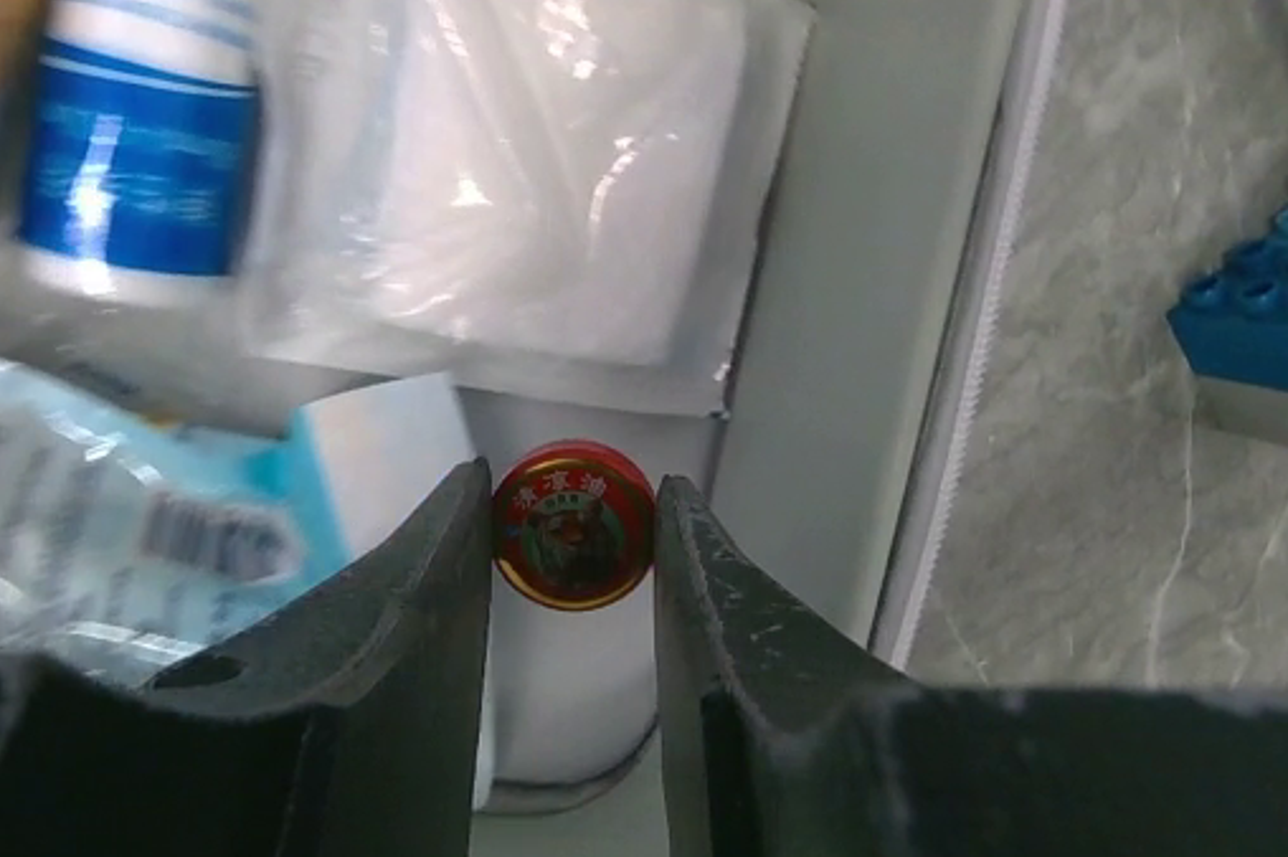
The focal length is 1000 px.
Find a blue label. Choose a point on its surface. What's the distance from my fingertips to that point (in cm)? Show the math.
Where the fingertips would meet: pixel (580, 492), depth: about 14.9 cm
Blue label: pixel (135, 176), depth: about 16.1 cm
Ahead = object depth - fingertip depth = 16.1 - 14.9 = 1.2 cm
Right of the fingertips: about -7.3 cm
Down from the fingertips: about -5.0 cm
Total distance = sqrt(ahead^2 + right^2 + down^2) = sqrt(1.2^2 + (-7.3)^2 + (-5.0)^2) = 8.9 cm
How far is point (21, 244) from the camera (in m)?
0.17
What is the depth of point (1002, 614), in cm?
25.7
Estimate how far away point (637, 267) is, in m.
0.20
